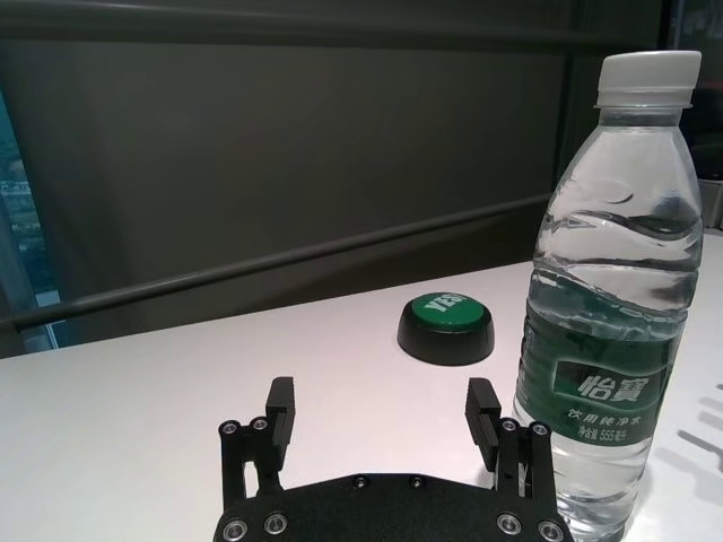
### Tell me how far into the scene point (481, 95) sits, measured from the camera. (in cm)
Approximately 102.3 centimeters

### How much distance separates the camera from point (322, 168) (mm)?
Approximately 898 millimeters

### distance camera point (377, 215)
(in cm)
Approximately 99.7 centimeters

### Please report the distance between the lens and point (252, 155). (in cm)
Approximately 82.4 centimeters

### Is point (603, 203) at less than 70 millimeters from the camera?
No

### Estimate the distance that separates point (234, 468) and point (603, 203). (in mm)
Approximately 168 millimeters

